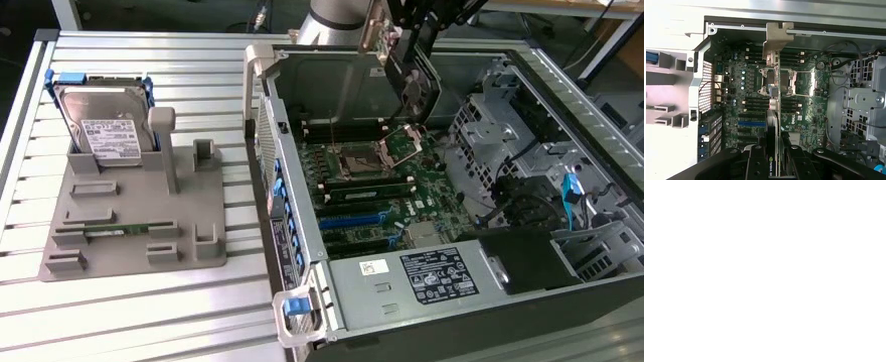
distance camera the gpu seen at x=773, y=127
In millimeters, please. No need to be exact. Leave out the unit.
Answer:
141
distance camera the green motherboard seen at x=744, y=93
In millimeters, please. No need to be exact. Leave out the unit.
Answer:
398
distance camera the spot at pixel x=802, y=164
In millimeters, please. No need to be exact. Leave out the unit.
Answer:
86
